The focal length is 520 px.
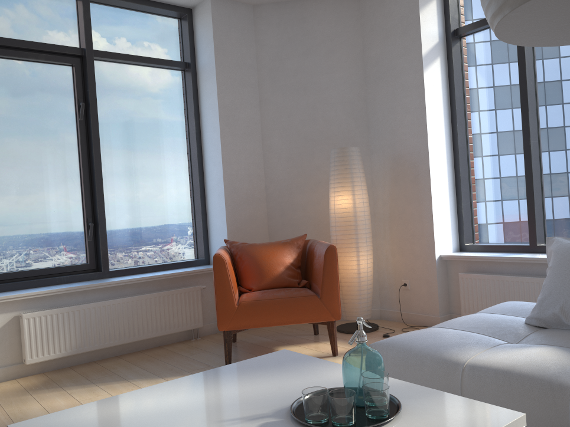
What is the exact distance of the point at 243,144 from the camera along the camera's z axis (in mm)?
4796

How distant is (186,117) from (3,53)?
5.16 feet

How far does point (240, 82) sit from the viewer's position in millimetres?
4805

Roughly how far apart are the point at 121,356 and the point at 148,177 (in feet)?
5.16

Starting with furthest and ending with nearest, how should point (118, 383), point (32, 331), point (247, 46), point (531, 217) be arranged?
point (247, 46) > point (531, 217) > point (32, 331) > point (118, 383)

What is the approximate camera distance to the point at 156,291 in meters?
4.39

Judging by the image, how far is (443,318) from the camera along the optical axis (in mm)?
4297

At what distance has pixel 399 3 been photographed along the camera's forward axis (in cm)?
444

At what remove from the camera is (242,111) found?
4.80m

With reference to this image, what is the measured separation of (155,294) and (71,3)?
8.21 feet

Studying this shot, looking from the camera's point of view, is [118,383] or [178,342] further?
[178,342]

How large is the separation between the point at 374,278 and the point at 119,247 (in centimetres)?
229

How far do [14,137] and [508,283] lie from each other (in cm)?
390

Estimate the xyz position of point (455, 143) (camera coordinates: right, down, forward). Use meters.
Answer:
(1.46, -0.60, 4.48)

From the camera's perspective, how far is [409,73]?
4399 millimetres

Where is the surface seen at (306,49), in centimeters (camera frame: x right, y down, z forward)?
(20, -152, 486)

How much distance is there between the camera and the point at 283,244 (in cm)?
410

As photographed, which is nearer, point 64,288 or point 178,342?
point 64,288

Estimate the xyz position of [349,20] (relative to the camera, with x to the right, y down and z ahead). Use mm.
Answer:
(596, -1772, 4809)

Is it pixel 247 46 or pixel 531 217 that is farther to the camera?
pixel 247 46

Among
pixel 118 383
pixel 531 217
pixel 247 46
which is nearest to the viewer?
pixel 118 383

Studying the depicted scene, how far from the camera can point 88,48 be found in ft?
14.2

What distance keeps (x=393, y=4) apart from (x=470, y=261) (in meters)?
2.27
